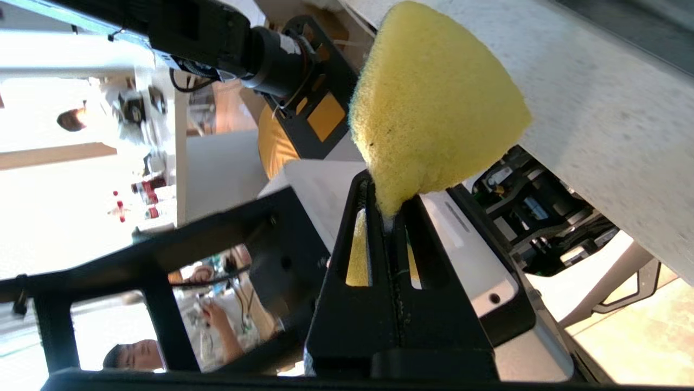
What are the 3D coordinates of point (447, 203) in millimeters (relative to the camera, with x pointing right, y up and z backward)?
(113, -9, -395)

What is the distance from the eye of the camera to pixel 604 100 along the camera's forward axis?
0.25m

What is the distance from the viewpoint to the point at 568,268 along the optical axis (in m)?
0.91

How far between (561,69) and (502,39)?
0.189ft

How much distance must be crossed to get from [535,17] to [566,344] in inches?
11.81

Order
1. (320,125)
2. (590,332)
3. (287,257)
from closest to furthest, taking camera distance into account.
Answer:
(287,257) → (320,125) → (590,332)

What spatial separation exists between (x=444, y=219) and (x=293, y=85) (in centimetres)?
29.6

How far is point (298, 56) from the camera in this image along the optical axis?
0.50m

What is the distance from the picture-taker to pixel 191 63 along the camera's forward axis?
0.38 m

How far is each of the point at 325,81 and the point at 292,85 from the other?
49 millimetres

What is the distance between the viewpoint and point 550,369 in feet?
1.09

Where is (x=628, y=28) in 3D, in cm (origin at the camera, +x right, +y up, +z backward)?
(20.2, 12.0, -24.8)

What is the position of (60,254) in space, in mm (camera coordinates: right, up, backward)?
(-2568, -527, -3114)

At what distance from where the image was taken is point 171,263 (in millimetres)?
206

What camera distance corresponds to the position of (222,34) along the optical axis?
1.276 feet

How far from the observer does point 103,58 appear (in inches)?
110.75

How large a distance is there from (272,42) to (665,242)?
45.4 centimetres

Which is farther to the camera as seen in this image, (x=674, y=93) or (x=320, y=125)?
(x=320, y=125)

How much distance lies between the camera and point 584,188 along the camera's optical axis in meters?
0.28

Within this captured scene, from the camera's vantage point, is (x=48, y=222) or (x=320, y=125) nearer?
(x=320, y=125)

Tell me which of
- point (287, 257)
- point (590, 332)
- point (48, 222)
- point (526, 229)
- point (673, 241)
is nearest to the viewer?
point (287, 257)

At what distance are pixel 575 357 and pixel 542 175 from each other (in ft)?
2.35
